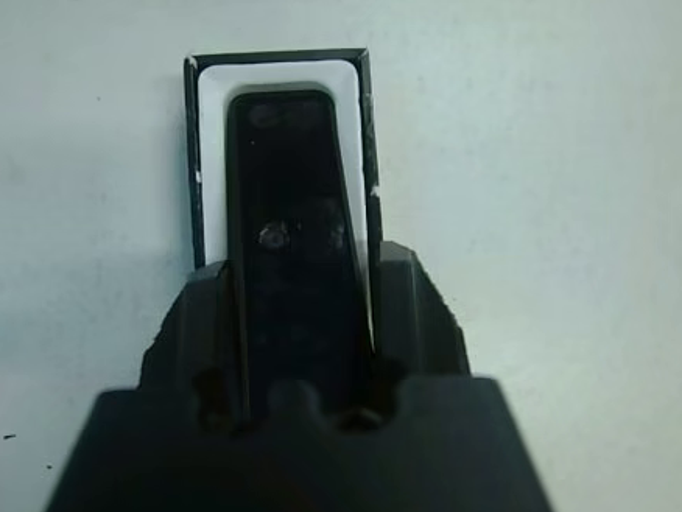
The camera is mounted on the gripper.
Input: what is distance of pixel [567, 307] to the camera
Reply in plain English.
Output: Close to 15.0cm.
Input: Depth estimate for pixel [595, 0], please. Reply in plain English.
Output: I'd estimate 16.0cm.
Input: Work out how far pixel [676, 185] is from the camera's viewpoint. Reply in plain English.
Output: Roughly 15.8cm.
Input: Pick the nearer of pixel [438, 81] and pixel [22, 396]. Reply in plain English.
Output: Pixel [22, 396] is closest.
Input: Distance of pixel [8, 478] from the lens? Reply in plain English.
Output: Around 12.5cm.
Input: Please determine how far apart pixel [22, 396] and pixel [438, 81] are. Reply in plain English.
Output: Roughly 15.8cm in a straight line.
